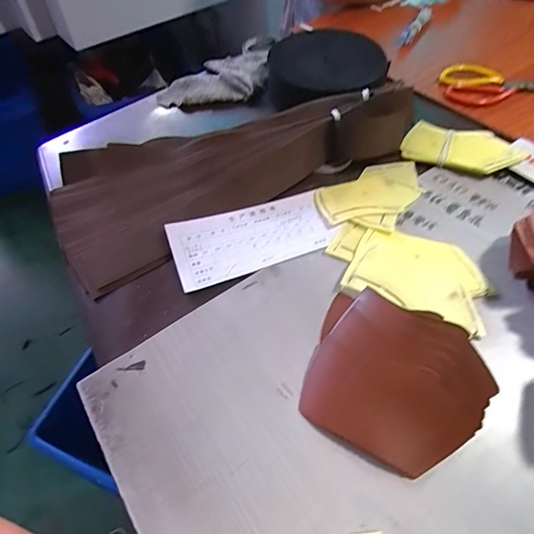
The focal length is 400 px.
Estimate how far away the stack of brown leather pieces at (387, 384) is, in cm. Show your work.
Opposite edges: (319, 343), (480, 427)
Actual size: about 15.9 cm
Size in pixels = sqrt((480 - 319)^2 + (427 - 343)^2) = 182 px
Depth = focal length * actual size / size in pixels = 400 * 15.9 / 182 = 34.9 cm
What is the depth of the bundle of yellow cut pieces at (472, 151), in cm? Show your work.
Opposite edges: (405, 135), (523, 160)
Actual size: about 16.4 cm
Size in pixels = sqrt((523 - 405)^2 + (160 - 135)^2) = 121 px
Depth = focal length * actual size / size in pixels = 400 * 16.4 / 121 = 54.2 cm
